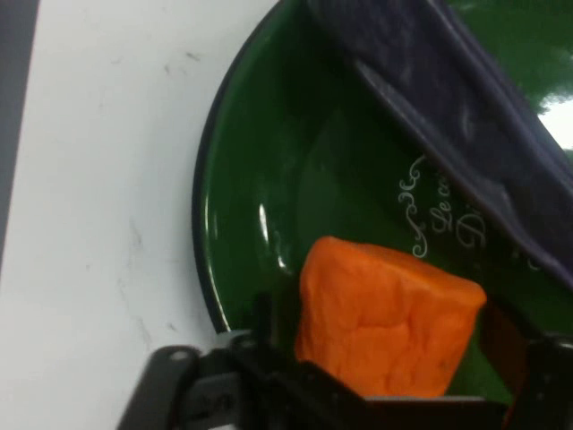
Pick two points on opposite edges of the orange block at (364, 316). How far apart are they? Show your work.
Real size: about 5.8 cm
Edges: (299, 289), (462, 357)
Size in the image = sqrt((462 - 299)^2 + (357 - 289)^2) = 177 px
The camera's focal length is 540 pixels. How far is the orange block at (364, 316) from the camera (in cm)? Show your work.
Depth = focal length * real size / size in the image = 540 * 5.8 / 177 = 17.7 cm
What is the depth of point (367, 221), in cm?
23.2
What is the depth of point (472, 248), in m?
0.22
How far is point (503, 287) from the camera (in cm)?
22.0
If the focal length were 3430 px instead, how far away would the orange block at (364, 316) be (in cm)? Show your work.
Depth = focal length * real size / size in the image = 3430 * 5.8 / 177 = 112.4 cm
